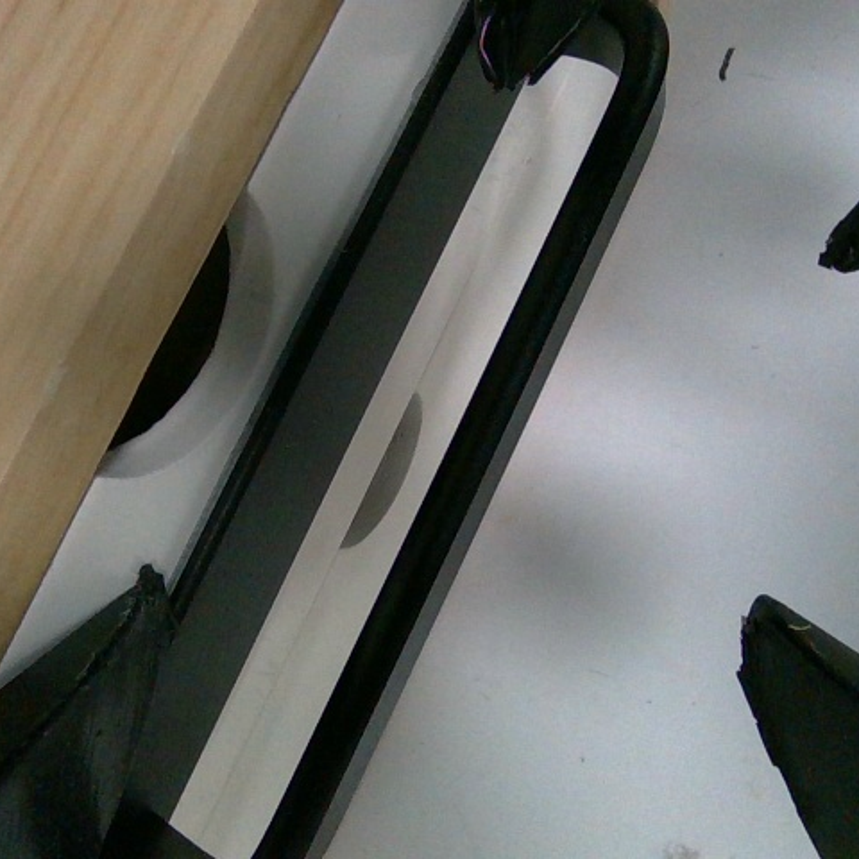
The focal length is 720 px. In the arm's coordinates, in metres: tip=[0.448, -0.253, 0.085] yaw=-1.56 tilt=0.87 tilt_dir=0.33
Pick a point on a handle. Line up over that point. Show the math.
Handle: pixel (523, 392)
Going straight down, the gripper lands at: (449, 592)
Offset right in the image ~ 0.012 m
Offset up in the image ~ 0.030 m
Image right, in the arm's axes = (cos(yaw), sin(yaw)) = (cos(-1.56), sin(-1.56)) = (0.011, -1.000)
Image up, in the arm's axes = (-sin(yaw), cos(yaw)) = (1.000, 0.011)
Move = offset right * image right + offset up * image up = 0.012 * (0.011, -1.000) + 0.030 * (1.000, 0.011) = (0.030, -0.012) m
Goal = tip + move = (0.448, -0.253) + (0.030, -0.012) = (0.478, -0.265) m
Length of the move = sqrt(0.030**2 + (-0.012)**2) = 0.032 m
Lined up before moving (within 0.02 m)? 0.032 >= 0.02, so no
